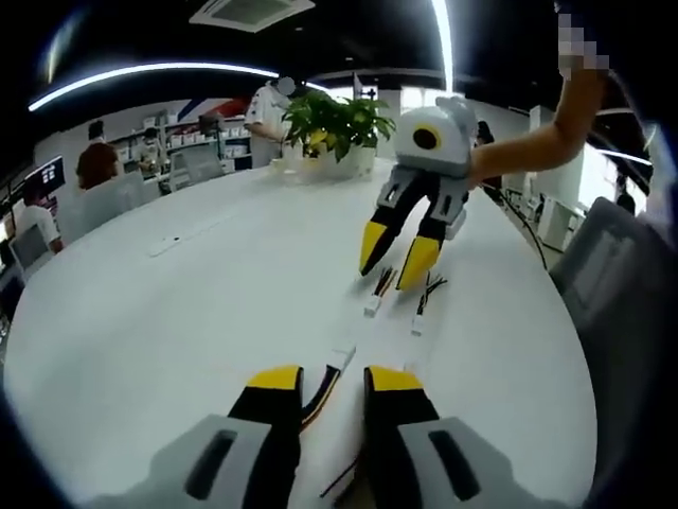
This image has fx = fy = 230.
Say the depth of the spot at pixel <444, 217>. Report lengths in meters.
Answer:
0.183
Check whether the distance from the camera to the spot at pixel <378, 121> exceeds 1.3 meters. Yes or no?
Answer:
no
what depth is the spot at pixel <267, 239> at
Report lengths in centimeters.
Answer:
30.6
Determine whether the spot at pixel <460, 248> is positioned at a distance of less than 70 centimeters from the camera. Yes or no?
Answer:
yes
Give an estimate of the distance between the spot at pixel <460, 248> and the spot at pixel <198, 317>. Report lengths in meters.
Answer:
0.338
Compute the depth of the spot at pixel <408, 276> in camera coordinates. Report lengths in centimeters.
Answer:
17.6
